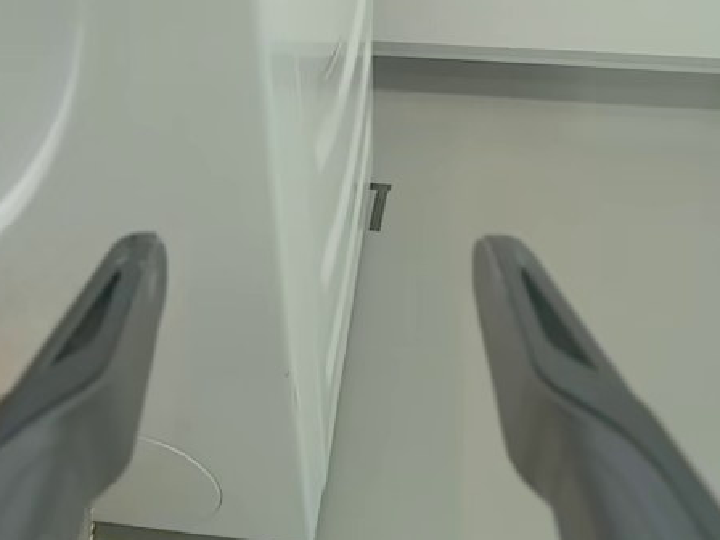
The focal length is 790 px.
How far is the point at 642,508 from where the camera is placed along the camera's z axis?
7.9 cm

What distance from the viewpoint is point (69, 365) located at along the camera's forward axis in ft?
0.281

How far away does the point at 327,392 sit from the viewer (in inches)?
21.52

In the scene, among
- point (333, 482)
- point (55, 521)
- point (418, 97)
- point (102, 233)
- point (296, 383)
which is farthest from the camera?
point (418, 97)

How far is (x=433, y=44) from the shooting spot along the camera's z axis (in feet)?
3.123

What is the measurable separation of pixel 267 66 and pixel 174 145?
53mm

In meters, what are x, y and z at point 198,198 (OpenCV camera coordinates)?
(-0.071, -0.031, 0.333)

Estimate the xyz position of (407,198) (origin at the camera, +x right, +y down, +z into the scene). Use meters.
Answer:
(0.049, -0.080, 0.876)

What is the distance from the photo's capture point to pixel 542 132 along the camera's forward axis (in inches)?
38.41

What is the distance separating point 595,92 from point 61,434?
3.495ft

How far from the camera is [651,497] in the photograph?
8.0 cm

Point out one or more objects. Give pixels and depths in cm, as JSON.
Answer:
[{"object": "machine", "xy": [225, 172], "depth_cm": 32.5}]

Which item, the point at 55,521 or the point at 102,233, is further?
the point at 102,233

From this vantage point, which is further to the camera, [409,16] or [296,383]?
[409,16]

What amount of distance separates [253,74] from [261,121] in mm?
20

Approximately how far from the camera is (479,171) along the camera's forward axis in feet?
3.004

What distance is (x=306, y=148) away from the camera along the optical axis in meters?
0.387

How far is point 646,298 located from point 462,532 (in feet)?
1.023
